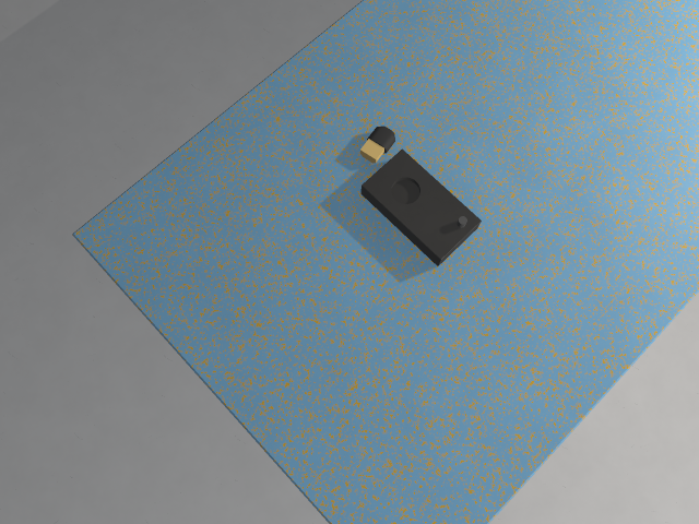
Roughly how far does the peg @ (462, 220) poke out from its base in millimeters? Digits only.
11
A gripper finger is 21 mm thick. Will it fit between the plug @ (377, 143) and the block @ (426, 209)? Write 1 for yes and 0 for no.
0
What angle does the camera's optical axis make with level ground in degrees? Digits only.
72
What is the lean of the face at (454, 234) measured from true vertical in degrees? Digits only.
90
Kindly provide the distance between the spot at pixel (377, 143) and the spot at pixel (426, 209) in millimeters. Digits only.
96
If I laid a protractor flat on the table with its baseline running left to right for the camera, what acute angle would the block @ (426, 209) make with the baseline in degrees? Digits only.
46
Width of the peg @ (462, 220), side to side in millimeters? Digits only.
9
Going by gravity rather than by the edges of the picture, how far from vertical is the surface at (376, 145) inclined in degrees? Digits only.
84
